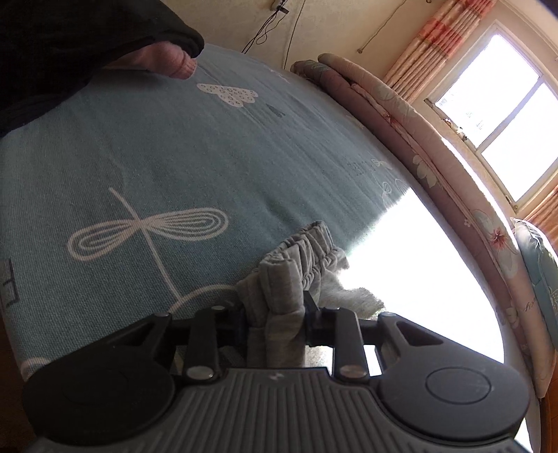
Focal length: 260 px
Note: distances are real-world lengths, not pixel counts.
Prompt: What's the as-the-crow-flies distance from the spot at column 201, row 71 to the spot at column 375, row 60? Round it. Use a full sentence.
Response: Between the spot at column 201, row 71 and the spot at column 375, row 60, the distance is 2.30 m.

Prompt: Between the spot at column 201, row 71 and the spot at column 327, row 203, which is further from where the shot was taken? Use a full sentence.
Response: Of the spot at column 327, row 203 and the spot at column 201, row 71, the more remote from the camera is the spot at column 201, row 71.

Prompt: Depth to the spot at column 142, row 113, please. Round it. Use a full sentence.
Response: The spot at column 142, row 113 is at a depth of 0.23 m.

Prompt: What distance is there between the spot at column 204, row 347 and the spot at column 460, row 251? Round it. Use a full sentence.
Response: As the crow flies, the spot at column 204, row 347 to the spot at column 460, row 251 is 0.83 m.

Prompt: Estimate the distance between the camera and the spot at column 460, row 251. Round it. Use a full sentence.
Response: In this image, the depth of the spot at column 460, row 251 is roughly 0.66 m.

